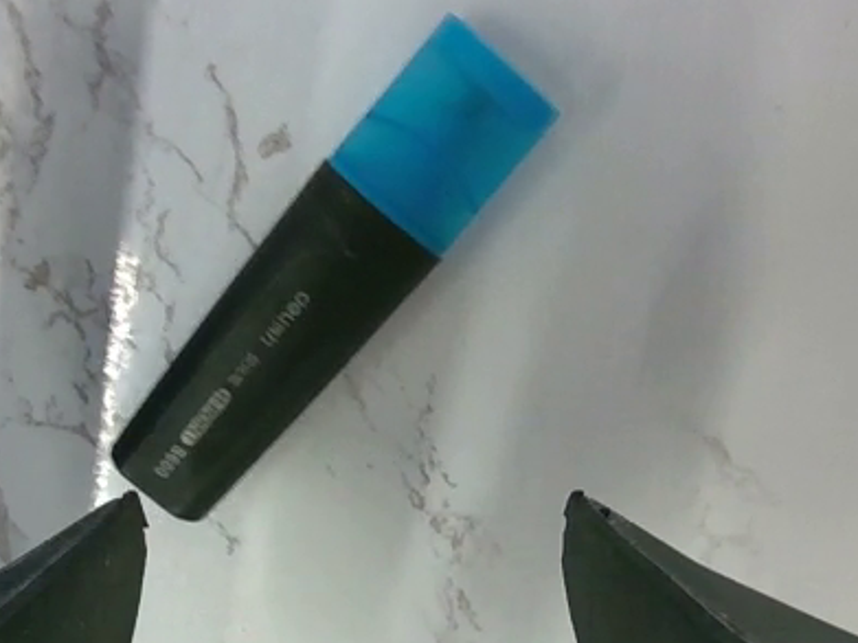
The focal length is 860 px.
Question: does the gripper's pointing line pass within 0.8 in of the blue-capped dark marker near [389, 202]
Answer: no

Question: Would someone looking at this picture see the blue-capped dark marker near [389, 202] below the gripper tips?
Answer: no

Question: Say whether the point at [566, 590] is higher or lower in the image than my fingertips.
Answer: lower

